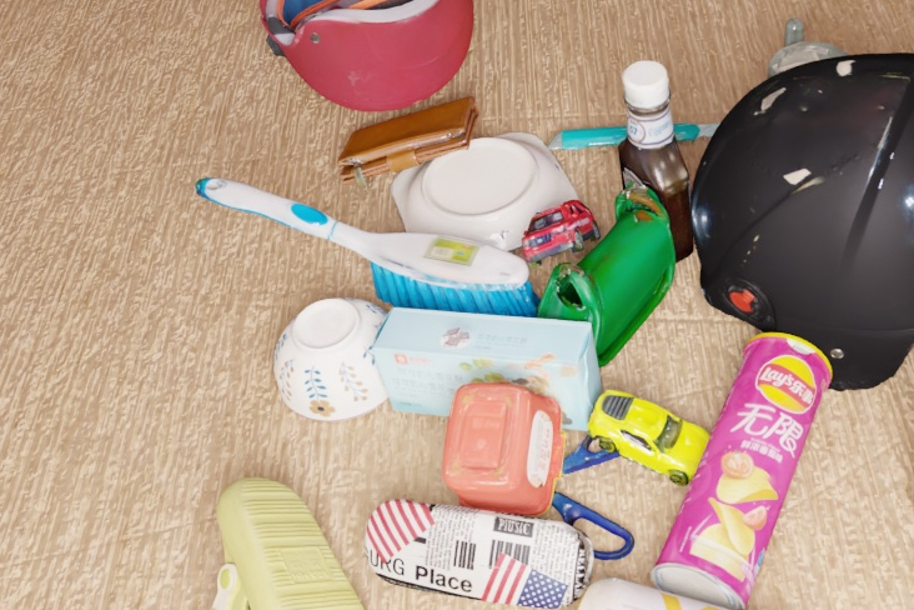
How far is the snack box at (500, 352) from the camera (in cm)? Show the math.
Edges: (373, 355), (601, 378)
Real size across the line of sight ≈ 18.2 cm
Size in the image = √((601 - 373)² + (378 - 355)²) = 229 px
Focal length ≈ 1150 px
Depth = focal length · real size / size in the image = 1150 · 18.2 / 229 = 91.4 cm
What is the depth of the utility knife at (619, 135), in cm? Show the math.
Edges: (549, 141), (715, 129)
Real size across the line of sight ≈ 16.5 cm
Size in the image = √((715 - 549)² + (141 - 129)²) = 166 px
Depth = focal length · real size / size in the image = 1150 · 16.5 / 166 = 114.3 cm
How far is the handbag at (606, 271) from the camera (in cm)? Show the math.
Edges: (651, 190), (543, 318)
Real size across the line of sight ≈ 13.8 cm
Size in the image = √((651 - 543)² + (318 - 190)²) = 167 px
Depth = focal length · real size / size in the image = 1150 · 13.8 / 167 = 95.0 cm
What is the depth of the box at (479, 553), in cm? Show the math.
Edges: (365, 537), (591, 572)
Real size across the line of sight ≈ 16.0 cm
Size in the image = √((591 - 365)² + (572 - 537)²) = 229 px
Depth = focal length · real size / size in the image = 1150 · 16.0 / 229 = 80.3 cm
